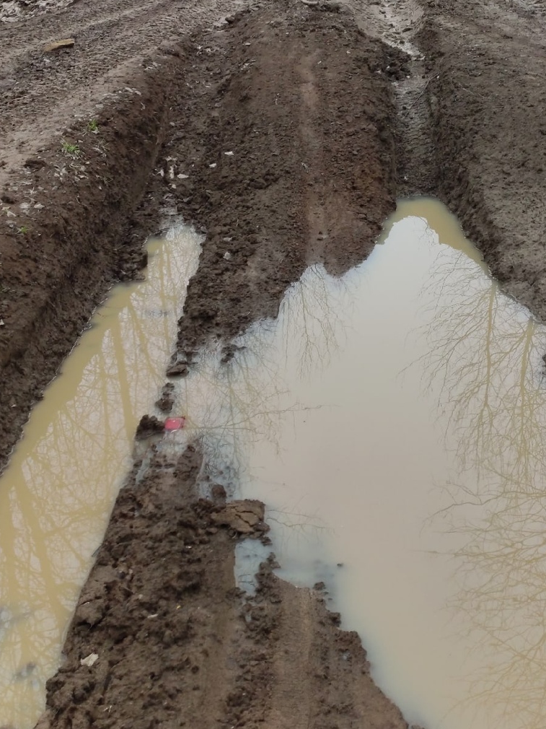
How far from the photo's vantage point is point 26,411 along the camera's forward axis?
19.1ft

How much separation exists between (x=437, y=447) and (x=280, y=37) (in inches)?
254

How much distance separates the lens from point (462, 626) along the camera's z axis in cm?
433

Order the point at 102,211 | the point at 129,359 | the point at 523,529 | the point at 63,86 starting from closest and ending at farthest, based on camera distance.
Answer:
the point at 523,529, the point at 129,359, the point at 102,211, the point at 63,86

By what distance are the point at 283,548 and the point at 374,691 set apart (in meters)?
0.90

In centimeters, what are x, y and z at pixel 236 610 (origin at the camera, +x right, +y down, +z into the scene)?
(-14, 105, 441)

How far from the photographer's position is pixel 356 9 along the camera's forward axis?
1174cm

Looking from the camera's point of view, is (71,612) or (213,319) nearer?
(71,612)

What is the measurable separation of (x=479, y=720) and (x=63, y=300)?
392 cm

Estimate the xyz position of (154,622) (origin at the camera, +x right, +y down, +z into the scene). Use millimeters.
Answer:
(-480, 1064, 4304)

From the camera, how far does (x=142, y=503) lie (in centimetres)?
499

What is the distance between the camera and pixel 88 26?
36.6ft

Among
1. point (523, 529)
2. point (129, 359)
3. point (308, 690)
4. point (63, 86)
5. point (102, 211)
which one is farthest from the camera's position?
point (63, 86)

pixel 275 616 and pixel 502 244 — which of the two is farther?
pixel 502 244

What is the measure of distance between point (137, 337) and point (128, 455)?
1.27 metres

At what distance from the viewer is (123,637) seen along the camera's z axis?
14.1ft

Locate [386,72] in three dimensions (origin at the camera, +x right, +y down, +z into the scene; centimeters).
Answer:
(123, -321, 999)

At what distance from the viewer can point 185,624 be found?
4.27m

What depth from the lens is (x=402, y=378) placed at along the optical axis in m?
6.03

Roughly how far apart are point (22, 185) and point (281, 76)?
3.54 meters

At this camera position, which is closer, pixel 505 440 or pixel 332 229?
pixel 505 440

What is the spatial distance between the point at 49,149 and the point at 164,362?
2.36m

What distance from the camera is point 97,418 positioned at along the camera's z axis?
5776 mm
